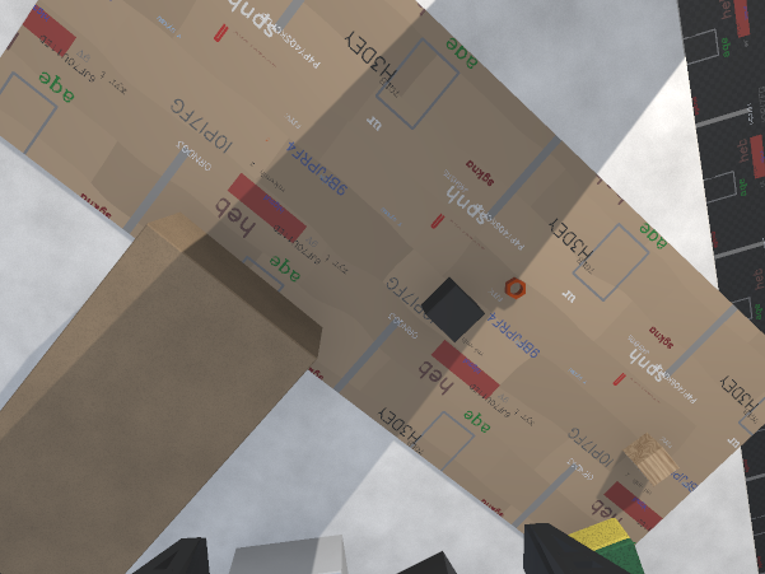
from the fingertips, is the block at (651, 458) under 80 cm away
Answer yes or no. yes
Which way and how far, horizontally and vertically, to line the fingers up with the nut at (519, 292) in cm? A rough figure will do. 11 cm right, 0 cm up
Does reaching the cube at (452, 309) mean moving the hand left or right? right
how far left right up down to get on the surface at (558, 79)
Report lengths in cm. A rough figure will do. 13 cm right, 14 cm up
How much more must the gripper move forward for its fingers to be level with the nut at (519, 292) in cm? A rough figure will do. 28 cm
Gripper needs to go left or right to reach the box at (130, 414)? left
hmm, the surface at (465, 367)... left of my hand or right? right
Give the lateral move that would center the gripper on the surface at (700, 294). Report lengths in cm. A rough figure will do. 24 cm right
